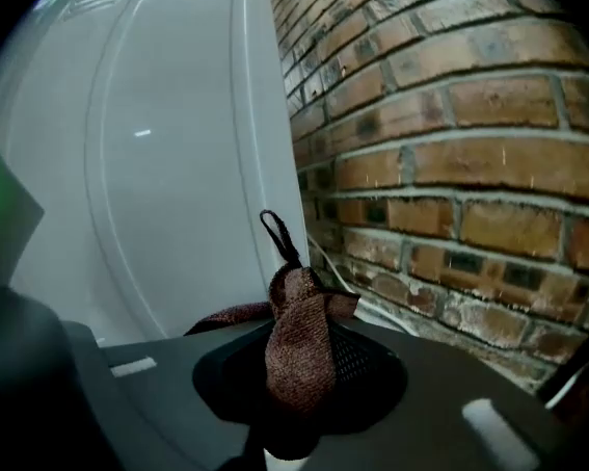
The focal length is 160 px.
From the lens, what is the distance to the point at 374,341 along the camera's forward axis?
0.058m

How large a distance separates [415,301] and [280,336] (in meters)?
0.212

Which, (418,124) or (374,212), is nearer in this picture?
(418,124)

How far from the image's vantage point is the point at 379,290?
0.771 ft

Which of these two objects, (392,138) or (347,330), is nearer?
(347,330)

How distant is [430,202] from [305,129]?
264mm

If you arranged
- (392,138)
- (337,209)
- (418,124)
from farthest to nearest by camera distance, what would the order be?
(337,209)
(392,138)
(418,124)

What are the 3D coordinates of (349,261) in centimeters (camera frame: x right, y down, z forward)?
(10.4, 4.9, 28.4)

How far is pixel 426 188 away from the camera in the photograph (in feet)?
0.458

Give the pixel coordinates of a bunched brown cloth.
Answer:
[299,324]

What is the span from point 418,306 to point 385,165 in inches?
7.89

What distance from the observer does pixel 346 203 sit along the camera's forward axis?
25.4 cm

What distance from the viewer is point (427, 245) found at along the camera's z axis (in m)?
0.154

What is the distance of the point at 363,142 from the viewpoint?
0.194 m

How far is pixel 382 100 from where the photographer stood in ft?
0.476

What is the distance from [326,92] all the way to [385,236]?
260mm

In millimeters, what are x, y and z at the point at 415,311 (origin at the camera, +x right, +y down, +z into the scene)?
(176, 112, 181)

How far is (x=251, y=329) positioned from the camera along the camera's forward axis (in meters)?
0.076
